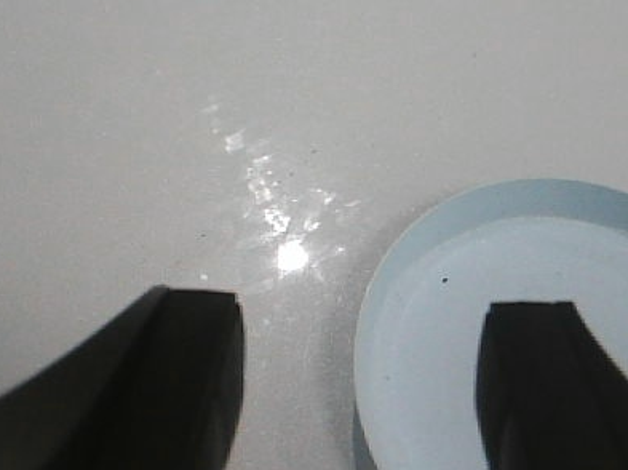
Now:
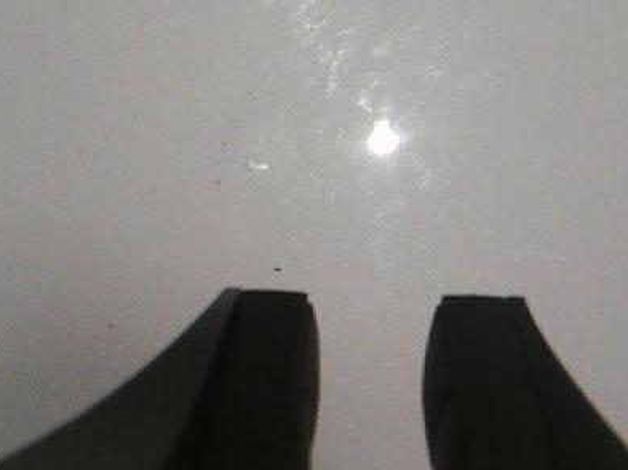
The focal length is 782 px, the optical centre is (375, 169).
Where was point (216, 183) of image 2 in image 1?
hidden
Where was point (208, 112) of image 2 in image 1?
[156, 243]
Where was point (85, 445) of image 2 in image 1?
on the gripper
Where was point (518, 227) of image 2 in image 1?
[455, 438]
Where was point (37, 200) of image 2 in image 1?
out of view
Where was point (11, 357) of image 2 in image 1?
out of view
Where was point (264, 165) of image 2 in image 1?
hidden
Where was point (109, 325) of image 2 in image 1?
out of view
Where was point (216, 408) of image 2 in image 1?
on the gripper
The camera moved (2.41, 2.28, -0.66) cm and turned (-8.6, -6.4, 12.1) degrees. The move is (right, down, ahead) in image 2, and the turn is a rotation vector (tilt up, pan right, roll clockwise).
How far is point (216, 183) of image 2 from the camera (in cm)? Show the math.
In image 1: hidden, so can't triangulate
Estimated depth ≈ 36.0 cm
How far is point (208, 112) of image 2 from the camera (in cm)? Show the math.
In image 1: (156, 243)
Lens distortion: small
Without the rotation = (156, 243) rotated by (8.6, 6.4, -12.1) degrees = (256, 160)
Parallax in x = 256 − 208 = 48 px
Pixels from centre = 256 − 375 = -119 px
Depth = (focal length × move right − pixels from centre × move ahead) ÷ parallax = (782 × 2.41 − (-119) × (-0.66)) ÷ 48 = (1884.62 − 78.54) ÷ 48 = 1806.08 ÷ 48 = 37.6 cm
